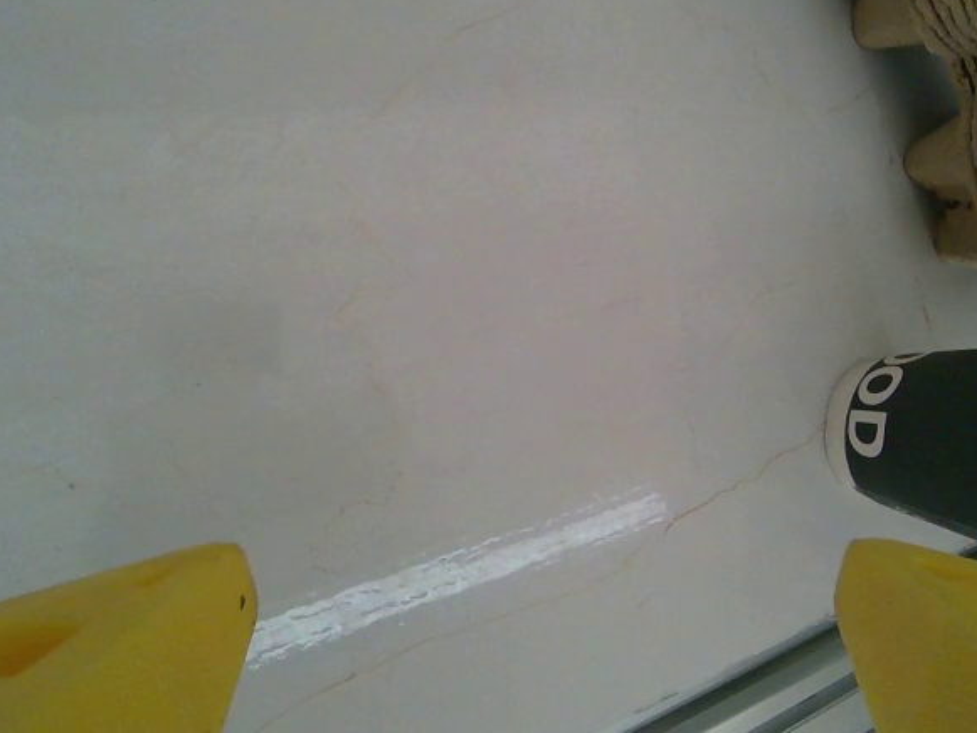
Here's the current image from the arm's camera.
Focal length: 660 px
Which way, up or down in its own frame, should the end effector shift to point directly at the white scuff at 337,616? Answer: down
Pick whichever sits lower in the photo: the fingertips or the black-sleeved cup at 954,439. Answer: the fingertips
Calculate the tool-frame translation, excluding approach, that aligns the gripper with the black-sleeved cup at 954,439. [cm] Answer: 14.5cm to the right / 6.3cm down
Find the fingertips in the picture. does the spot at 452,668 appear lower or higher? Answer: lower
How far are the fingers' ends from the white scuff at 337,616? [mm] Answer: 130mm
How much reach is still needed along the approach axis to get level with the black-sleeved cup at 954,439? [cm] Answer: 12.2cm
